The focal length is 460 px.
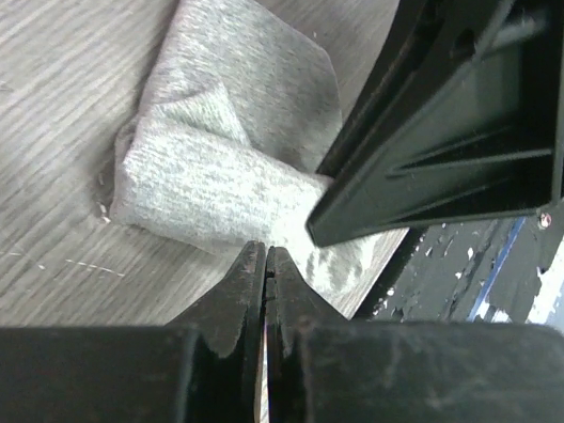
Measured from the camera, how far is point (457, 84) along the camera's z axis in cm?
12.7

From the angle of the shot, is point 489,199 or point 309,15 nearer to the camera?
point 489,199

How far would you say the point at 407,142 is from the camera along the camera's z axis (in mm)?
144

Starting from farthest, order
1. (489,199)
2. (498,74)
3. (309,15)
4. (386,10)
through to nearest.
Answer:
(386,10) > (309,15) > (489,199) > (498,74)

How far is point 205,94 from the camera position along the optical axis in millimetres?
161

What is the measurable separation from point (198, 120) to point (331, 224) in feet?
0.191

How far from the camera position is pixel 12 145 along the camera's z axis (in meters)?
0.141

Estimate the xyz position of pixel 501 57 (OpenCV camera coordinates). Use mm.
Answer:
(62, -44, 131)

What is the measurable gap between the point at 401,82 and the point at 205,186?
7.2 centimetres

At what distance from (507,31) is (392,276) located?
145 millimetres

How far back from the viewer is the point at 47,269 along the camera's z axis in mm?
147

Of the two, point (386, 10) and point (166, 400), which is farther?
point (386, 10)

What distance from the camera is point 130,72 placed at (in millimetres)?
162

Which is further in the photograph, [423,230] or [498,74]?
[423,230]

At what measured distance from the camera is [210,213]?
142 millimetres

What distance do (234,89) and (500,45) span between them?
0.094 metres

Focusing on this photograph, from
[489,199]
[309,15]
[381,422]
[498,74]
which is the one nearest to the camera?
[381,422]

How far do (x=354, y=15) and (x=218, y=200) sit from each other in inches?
5.24

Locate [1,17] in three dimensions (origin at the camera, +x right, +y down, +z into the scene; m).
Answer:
(-0.088, -0.061, 0.139)

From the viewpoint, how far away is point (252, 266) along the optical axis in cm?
12.0

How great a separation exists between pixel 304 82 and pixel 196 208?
86 millimetres

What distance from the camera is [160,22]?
0.168 metres

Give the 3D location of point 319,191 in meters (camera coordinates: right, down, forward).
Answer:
(0.013, -0.007, 0.160)
